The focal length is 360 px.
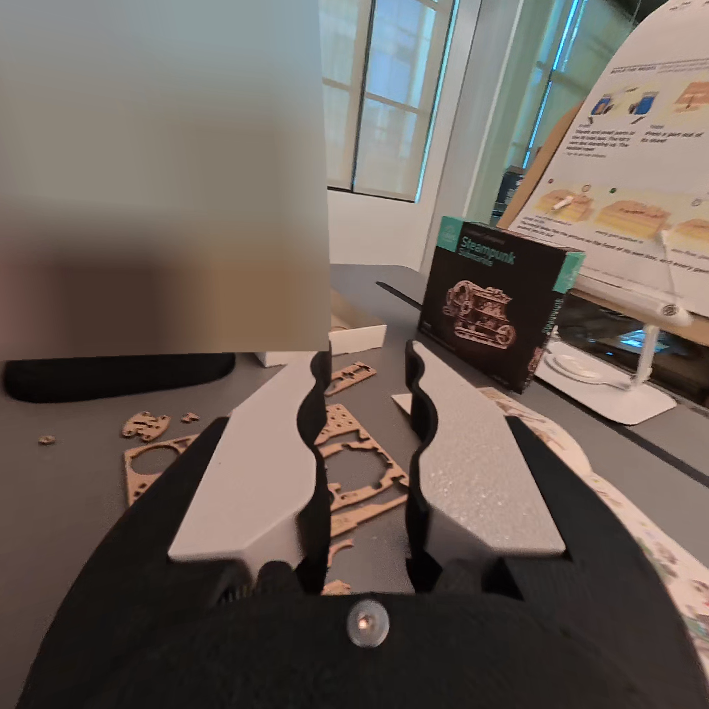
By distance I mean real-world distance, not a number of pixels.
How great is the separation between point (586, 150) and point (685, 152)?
0.357 feet

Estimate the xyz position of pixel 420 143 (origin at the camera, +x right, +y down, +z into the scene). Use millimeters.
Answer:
(617, -1904, 3353)

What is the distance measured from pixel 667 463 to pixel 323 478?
0.426 metres

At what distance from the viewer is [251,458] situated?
0.082 meters

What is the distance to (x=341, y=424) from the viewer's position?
1.081 ft

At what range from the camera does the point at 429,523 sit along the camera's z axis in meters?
0.068

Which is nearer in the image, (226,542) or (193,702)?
(193,702)

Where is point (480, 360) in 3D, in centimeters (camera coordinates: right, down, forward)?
(16.9, 1.1, 46.8)

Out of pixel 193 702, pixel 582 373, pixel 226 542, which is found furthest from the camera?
pixel 582 373

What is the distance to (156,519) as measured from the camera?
6.9cm

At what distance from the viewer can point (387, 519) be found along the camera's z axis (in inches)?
9.64

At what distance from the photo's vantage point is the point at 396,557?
221mm

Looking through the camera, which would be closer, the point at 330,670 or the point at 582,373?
the point at 330,670

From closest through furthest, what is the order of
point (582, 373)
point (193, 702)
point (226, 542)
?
point (193, 702), point (226, 542), point (582, 373)

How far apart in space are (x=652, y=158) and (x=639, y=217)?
0.221 feet

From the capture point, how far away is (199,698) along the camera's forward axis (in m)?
0.042

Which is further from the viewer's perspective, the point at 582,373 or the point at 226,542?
the point at 582,373

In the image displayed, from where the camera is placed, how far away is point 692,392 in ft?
7.109

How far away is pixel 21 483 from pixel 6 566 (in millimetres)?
62

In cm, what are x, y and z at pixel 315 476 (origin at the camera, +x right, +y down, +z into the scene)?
(-0.8, 2.7, 7.7)

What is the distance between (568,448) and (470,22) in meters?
3.939

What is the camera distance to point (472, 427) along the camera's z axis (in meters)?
0.088

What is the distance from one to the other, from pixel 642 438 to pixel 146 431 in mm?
496
